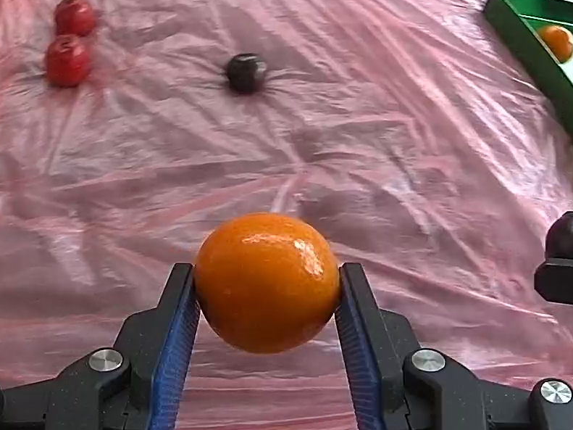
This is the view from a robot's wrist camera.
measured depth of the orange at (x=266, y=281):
100 millimetres
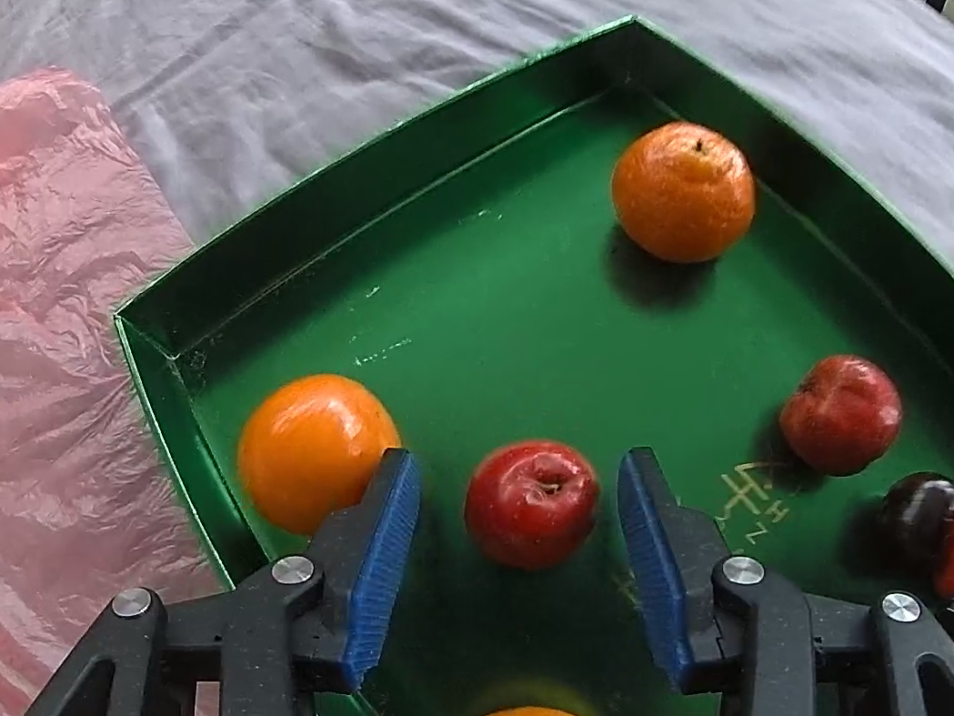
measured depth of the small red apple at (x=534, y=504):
117 millimetres
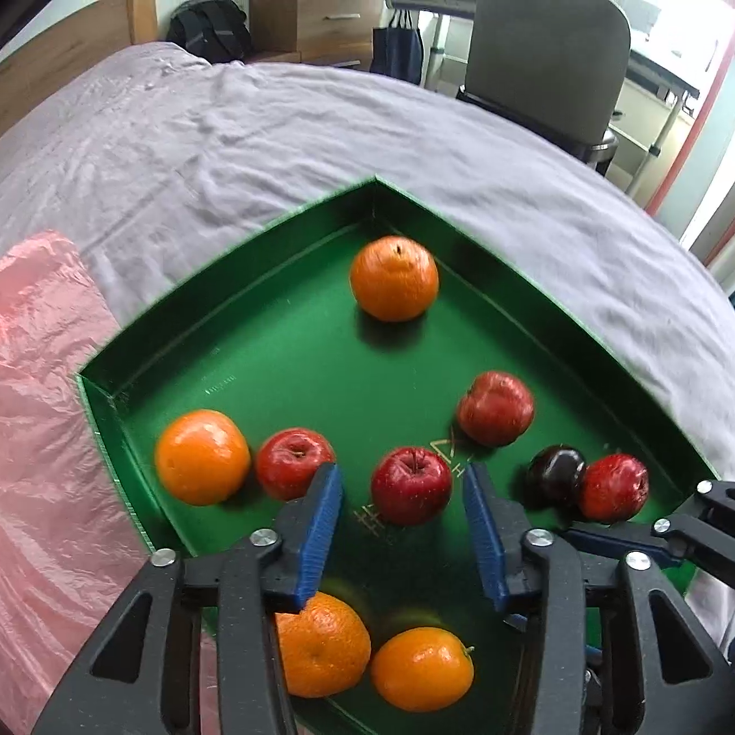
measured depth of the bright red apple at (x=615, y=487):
125 millimetres
